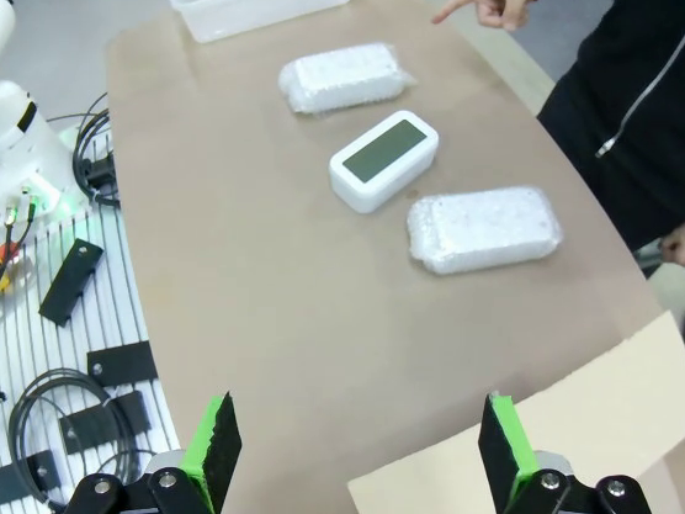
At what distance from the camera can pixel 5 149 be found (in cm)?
58.5

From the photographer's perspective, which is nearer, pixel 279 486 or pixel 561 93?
pixel 279 486

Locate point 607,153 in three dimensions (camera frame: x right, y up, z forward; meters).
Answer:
(0.418, 0.167, 0.608)

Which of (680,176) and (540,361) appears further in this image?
(680,176)

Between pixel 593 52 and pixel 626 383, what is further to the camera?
pixel 593 52

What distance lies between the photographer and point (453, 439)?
31.0 cm

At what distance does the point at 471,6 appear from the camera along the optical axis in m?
2.14

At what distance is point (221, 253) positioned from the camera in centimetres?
52.0

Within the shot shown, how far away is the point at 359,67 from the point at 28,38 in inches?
120.33

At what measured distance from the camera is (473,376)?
0.45 metres

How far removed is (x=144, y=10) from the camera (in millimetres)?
2257

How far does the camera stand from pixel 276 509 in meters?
0.40

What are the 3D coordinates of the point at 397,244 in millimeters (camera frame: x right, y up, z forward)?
(64, 15, 519)

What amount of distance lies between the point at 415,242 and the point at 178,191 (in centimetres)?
31.5

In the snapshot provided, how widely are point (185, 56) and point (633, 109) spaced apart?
0.72m

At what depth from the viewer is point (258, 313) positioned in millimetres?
487

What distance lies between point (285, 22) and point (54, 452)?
2.650ft

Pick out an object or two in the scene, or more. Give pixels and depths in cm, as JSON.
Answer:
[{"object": "bare white clock", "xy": [385, 159], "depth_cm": 51.7}, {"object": "open cardboard box", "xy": [582, 429], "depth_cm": 31.2}, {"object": "bubble-wrapped clock", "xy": [344, 75], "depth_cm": 57.3}]
